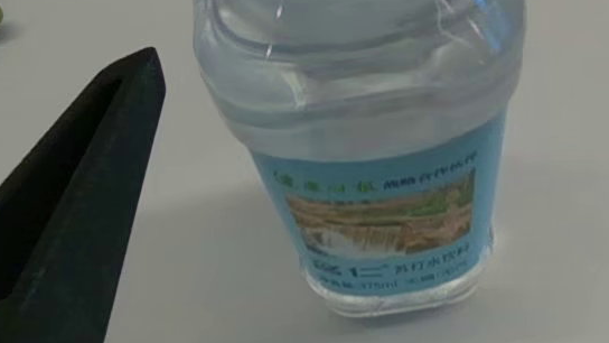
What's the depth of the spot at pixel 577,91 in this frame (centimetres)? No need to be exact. 25 centimetres
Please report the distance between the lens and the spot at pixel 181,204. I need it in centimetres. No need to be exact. 26 centimetres
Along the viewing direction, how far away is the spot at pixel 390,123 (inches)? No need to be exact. 5 inches
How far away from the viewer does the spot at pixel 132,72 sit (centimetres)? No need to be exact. 12 centimetres
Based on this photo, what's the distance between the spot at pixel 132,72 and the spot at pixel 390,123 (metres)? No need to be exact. 0.04 metres
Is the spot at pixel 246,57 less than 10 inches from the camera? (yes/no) Yes
